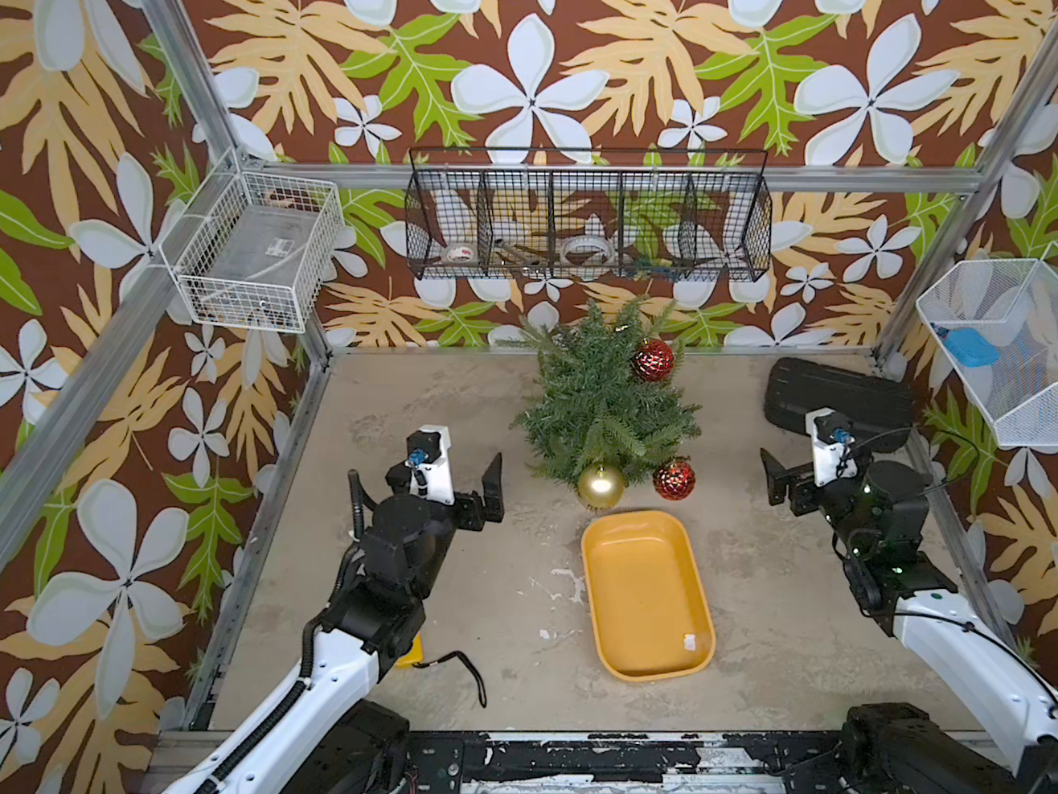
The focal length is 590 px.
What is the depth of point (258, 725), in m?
0.47
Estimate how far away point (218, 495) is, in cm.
91.6
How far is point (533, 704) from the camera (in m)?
0.81
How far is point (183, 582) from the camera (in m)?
0.83
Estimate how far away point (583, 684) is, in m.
0.83
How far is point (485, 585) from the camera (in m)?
0.92
